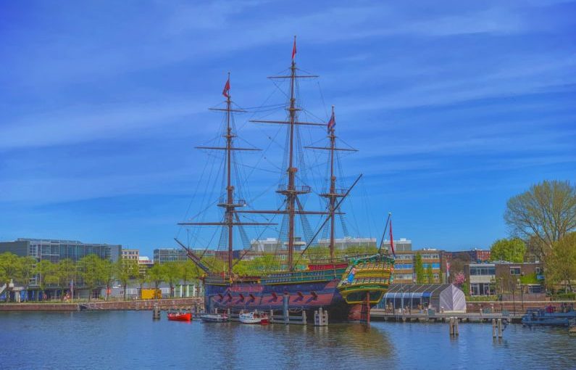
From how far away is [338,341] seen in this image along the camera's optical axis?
2808 inches

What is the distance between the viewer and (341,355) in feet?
201

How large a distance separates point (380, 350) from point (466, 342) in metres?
11.3

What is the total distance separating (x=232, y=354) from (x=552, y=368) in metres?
27.1

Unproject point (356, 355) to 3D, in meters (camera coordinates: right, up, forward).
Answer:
(5.95, -14.91, 61.19)

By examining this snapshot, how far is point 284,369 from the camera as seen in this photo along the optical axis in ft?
178

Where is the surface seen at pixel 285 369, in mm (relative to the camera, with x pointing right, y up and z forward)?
(-224, -14261, 54156)

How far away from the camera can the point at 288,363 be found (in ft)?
188

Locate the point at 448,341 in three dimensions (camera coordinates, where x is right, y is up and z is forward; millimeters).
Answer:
(16682, -16194, 72625)

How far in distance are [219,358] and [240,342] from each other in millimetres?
12182

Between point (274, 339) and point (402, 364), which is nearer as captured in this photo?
point (402, 364)

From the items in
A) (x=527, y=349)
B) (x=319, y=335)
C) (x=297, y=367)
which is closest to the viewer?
(x=297, y=367)

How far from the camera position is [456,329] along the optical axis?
253ft

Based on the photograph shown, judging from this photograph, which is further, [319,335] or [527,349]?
[319,335]

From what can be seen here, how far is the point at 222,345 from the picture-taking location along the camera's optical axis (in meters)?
70.8

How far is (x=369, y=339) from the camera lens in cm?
7338

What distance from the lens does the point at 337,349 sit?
6512 cm

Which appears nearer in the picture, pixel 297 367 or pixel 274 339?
pixel 297 367

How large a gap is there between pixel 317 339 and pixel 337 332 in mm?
6849

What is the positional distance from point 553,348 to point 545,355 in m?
4.86

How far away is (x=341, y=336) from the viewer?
247 feet

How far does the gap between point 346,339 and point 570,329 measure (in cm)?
2431

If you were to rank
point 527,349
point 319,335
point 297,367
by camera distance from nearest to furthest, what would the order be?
point 297,367 → point 527,349 → point 319,335
